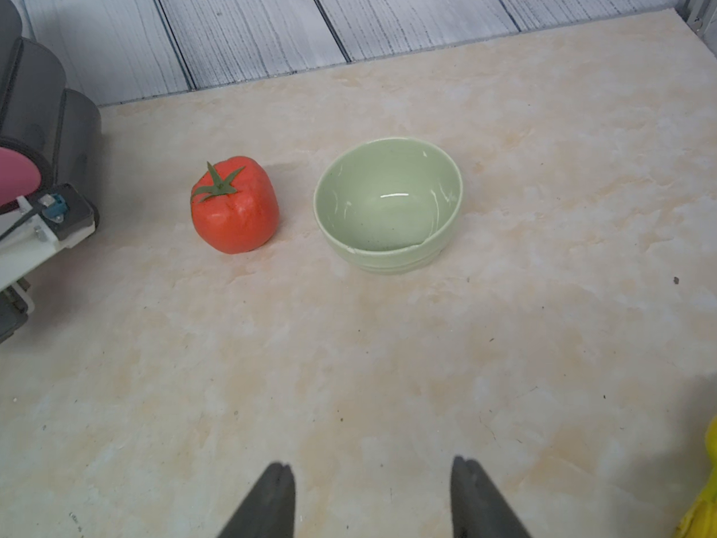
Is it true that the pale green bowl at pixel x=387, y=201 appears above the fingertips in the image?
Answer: Yes.
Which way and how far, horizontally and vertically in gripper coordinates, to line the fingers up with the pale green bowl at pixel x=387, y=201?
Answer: Right: 9 millimeters; down: 32 millimeters.
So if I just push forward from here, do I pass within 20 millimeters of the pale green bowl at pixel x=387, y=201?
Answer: No.
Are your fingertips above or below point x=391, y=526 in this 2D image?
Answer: Above.
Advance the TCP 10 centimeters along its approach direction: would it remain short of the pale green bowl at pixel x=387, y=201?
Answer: Yes.
